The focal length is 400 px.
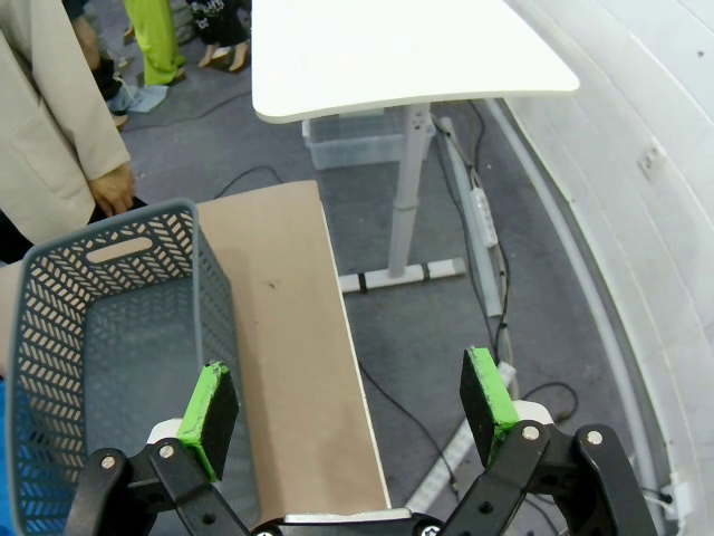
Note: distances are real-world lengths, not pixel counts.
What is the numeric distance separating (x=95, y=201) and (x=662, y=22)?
1438 mm

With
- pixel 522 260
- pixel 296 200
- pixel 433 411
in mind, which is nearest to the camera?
pixel 296 200

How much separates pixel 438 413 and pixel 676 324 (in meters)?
0.81

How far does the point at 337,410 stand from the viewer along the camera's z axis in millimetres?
384

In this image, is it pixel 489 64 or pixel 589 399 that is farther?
pixel 589 399

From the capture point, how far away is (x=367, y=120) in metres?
1.67

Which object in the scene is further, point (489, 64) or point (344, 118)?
point (344, 118)

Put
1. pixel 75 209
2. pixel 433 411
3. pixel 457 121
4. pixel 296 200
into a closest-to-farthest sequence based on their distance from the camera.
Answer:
pixel 296 200 < pixel 75 209 < pixel 433 411 < pixel 457 121

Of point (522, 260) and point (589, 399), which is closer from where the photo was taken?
point (589, 399)

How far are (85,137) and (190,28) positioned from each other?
2.10 m

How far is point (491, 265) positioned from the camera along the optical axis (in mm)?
1435

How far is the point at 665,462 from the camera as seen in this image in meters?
1.01

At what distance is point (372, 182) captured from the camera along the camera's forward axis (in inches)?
65.28

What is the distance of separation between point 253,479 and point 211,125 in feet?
6.02

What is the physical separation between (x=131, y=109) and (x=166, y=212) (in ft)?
6.83

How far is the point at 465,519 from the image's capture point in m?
0.07

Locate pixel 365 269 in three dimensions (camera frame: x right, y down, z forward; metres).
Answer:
(0.029, -0.026, 1.468)

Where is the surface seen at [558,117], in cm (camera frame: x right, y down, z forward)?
(79.8, -63.1, 139.8)

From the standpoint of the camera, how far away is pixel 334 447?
0.37 metres

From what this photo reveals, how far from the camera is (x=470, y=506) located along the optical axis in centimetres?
6.9

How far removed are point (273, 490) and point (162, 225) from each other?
27.8 centimetres

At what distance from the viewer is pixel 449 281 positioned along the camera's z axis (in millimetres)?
1419

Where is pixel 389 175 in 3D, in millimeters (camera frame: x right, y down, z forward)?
(137, -423, 1671)
